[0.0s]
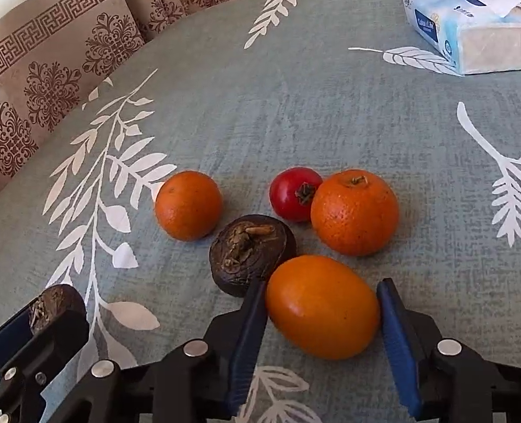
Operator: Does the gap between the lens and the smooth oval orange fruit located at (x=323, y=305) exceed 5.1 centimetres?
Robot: yes
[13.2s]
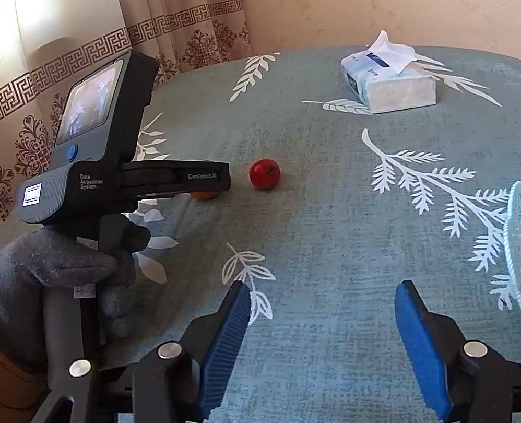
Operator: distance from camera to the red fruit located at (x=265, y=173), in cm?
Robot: approx. 28.5 centimetres
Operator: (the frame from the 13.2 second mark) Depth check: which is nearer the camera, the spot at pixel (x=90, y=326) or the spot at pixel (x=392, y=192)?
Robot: the spot at pixel (x=90, y=326)
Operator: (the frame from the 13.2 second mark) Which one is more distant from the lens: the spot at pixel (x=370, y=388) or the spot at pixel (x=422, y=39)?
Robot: the spot at pixel (x=422, y=39)
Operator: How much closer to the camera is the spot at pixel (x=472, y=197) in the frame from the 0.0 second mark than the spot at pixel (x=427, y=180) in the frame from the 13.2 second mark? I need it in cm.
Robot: 11.2 centimetres
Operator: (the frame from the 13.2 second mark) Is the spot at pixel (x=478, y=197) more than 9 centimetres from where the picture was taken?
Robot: yes
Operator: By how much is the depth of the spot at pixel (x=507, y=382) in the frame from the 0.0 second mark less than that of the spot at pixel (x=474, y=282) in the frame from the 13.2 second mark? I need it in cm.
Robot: 10.9 centimetres
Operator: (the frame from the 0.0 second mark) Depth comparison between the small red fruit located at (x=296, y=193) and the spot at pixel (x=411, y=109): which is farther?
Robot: the spot at pixel (x=411, y=109)
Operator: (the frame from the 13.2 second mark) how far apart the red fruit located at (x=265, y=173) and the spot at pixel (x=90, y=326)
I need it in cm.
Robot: approx. 19.0 centimetres
